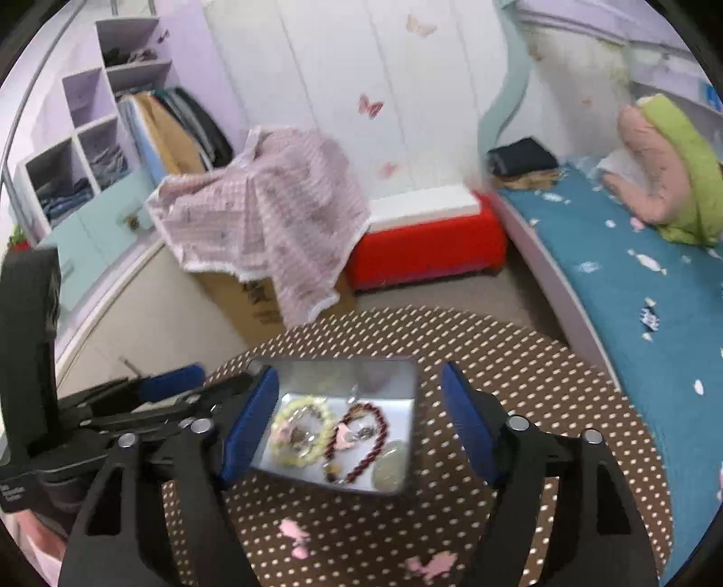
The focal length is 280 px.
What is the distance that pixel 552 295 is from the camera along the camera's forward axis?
73.9 centimetres

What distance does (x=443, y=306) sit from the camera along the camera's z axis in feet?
4.129

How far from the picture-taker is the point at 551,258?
2.373ft

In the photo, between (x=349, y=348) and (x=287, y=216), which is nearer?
(x=349, y=348)

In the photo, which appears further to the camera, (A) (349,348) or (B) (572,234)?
(B) (572,234)

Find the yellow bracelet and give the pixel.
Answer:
[307,411]

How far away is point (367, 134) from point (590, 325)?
4.111 feet

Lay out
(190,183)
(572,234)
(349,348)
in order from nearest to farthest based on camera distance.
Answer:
(349,348) < (572,234) < (190,183)

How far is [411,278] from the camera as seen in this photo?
52.73 inches

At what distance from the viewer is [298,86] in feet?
3.439

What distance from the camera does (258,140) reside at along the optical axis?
3.648ft

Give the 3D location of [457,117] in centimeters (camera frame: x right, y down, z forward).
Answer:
(50.0, -90.2, 109.7)

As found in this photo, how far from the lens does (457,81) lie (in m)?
0.967

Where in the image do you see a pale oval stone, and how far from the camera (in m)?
(391, 470), 0.184 m

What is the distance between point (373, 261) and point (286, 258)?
0.575m

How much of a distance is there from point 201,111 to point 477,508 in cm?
157.8

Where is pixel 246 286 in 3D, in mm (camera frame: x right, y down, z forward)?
(-401, -49, 967)

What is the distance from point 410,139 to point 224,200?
3.194ft

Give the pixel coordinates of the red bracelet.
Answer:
(380,434)

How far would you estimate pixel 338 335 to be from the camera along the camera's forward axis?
317 millimetres
